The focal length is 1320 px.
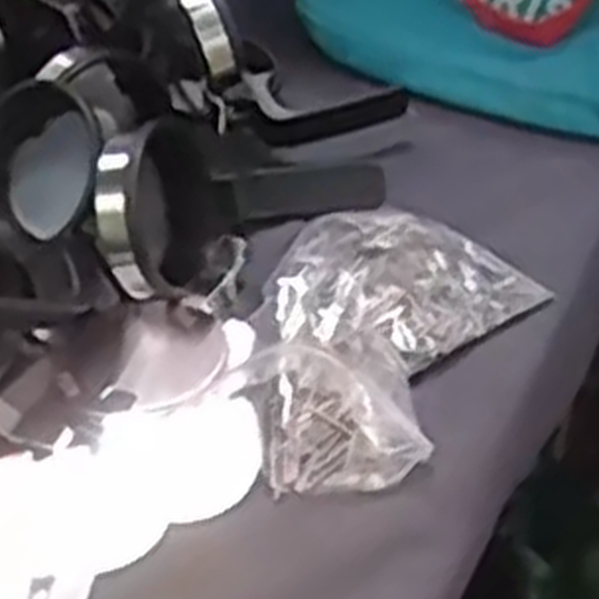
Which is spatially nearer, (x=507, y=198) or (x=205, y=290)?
(x=205, y=290)

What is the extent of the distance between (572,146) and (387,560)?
0.842 ft

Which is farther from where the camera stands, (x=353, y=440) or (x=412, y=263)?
(x=412, y=263)

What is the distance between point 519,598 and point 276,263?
1.204 ft

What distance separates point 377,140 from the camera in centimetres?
63.8

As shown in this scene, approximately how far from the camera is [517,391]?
544mm

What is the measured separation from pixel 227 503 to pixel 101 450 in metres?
0.05

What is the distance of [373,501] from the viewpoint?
47.9 cm

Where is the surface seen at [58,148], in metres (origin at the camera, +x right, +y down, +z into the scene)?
(-0.102, -0.064, 0.565)

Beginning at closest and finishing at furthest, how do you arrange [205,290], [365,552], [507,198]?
[365,552]
[205,290]
[507,198]

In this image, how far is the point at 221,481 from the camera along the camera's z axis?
0.48 meters

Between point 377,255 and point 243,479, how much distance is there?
124mm

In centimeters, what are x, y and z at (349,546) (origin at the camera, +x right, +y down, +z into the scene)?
(1.8, 8.8, 46.9)

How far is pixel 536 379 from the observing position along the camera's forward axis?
557 mm

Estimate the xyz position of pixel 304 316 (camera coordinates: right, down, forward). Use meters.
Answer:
(0.002, 0.007, 0.541)

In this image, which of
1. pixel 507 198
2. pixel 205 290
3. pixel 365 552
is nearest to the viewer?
pixel 365 552

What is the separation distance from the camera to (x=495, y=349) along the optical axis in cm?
54.2

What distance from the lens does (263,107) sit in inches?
24.13

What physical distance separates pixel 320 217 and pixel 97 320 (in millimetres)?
111

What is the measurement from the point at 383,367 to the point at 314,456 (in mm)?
44

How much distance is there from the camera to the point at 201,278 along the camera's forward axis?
0.53 m

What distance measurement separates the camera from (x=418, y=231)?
22.67 inches
